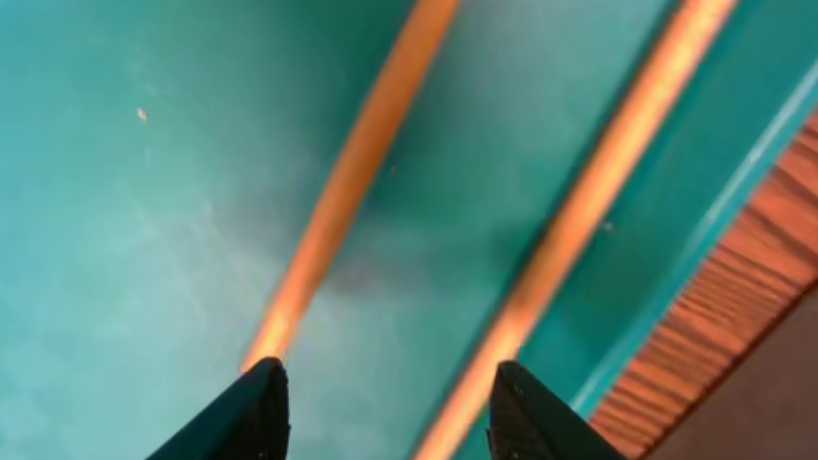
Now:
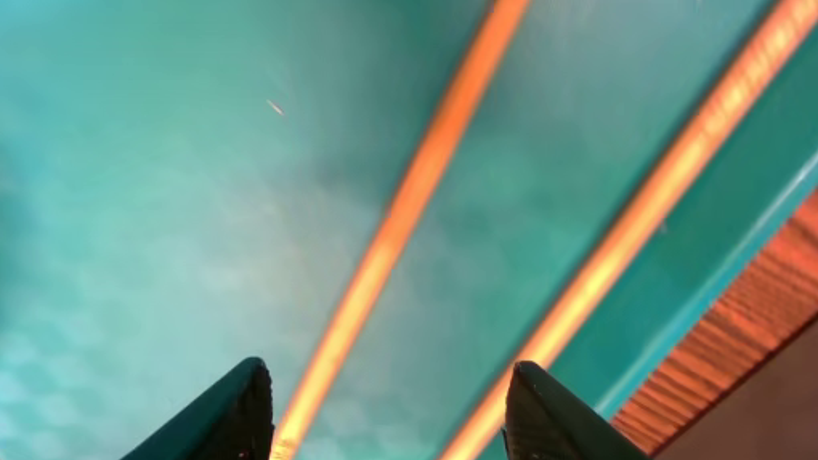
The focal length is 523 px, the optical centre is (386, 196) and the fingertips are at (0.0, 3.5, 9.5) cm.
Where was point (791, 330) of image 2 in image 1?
[758, 331]
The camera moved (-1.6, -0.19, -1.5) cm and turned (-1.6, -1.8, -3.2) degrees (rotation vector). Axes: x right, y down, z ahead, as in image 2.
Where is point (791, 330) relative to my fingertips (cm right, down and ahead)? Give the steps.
Same point in image 1: (758, 331)
Lens distortion: small
Corrected for the turn = (758, 331) rotated by (1.6, 1.8, 3.2) degrees = (772, 340)
Parallax in x = 772 - 791 = -19 px
Pixels from centre = 772 - 386 = 386 px
Depth = (focal length * move right - pixels from centre * move ahead) / parallax = (523 * (-1.6) - 386 * (-1.5)) / (-19) = (-836.8 - (-579)) / (-19) = -257.8 / (-19) = 13.6 cm
Right of the camera: about 10.7 cm
Down from the camera: about 3.5 cm
Offset = (right, down, depth) - fingertips = (10.7, 3.5, 13.6) - (0.0, 3.5, 9.5) = (10.7, 0.0, 4.1) cm
Between the fingers? no
